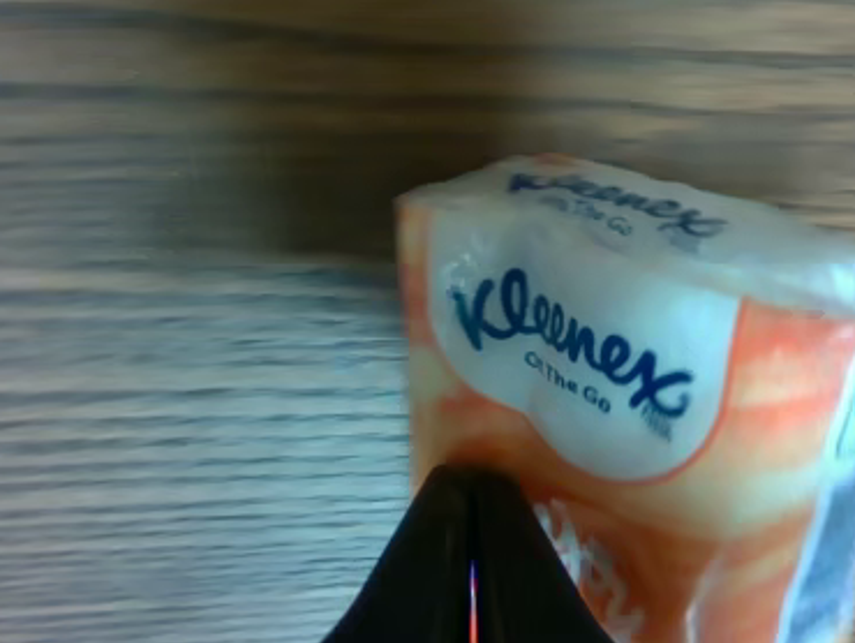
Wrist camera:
hand lateral shift for the packet at pixel x=664, y=338 = 0.020 meters right
